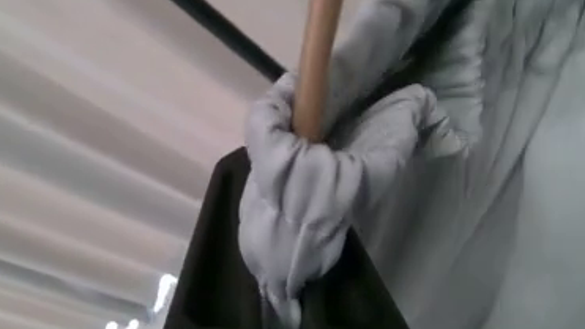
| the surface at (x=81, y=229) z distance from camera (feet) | 5.1 |
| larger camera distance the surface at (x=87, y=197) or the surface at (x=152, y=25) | surface at (x=87, y=197) |
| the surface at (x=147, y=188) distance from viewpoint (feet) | 5.0 |
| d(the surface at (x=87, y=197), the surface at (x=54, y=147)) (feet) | 0.7 |
